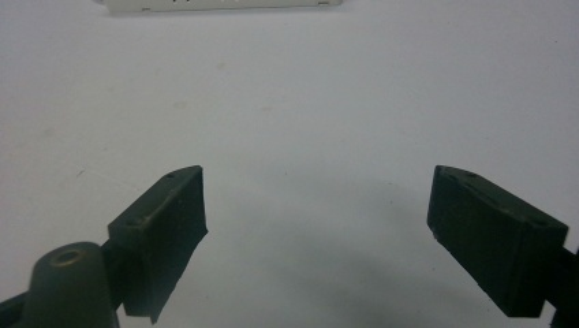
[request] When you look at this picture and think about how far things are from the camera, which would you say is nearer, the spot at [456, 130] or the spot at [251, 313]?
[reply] the spot at [251, 313]
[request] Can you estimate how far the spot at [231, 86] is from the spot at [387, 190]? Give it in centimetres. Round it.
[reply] 12 centimetres
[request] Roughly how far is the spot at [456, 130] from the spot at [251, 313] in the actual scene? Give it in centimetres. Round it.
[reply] 14 centimetres
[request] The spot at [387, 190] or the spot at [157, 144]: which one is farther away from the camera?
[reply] the spot at [157, 144]
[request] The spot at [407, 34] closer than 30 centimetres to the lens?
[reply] yes
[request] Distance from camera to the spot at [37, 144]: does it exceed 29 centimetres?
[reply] no
